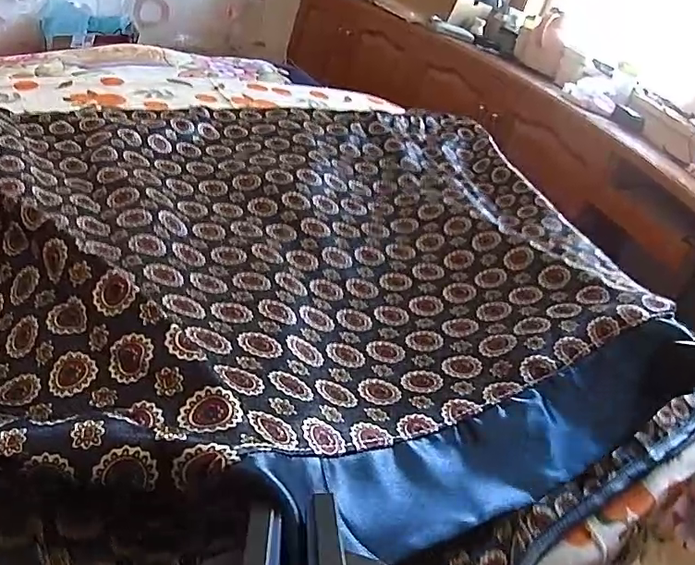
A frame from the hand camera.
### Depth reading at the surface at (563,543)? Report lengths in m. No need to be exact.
0.2

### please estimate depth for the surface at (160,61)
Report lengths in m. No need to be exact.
1.3

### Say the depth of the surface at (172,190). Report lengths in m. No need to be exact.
0.3

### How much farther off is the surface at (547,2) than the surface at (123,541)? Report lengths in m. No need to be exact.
1.7

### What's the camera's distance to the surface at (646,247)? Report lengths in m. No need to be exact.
1.3

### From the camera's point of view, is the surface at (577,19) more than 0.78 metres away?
yep

